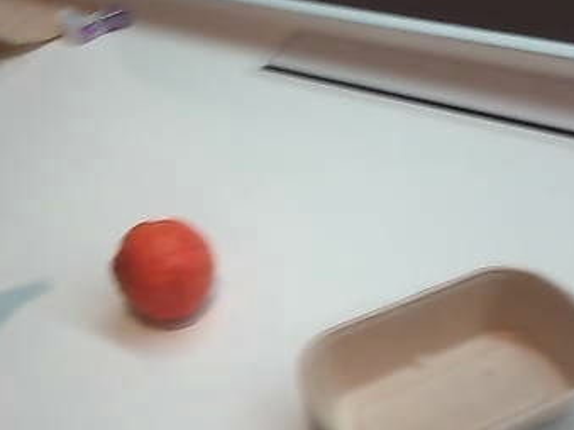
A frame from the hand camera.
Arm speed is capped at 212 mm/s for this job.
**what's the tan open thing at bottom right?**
An empty open container

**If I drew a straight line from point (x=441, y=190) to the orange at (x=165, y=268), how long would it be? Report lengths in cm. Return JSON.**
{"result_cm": 26.3}

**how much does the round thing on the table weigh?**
Can't tell its weight from a photo.

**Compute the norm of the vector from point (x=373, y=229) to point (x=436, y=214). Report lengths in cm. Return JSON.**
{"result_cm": 5.5}

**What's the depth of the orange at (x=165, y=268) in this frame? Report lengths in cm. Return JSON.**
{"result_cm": 53.7}

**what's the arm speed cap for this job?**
The arm speed cap is 212 mm/s.

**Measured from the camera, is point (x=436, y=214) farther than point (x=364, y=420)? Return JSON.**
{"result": true}

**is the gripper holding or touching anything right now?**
Nothing visible in its grasp

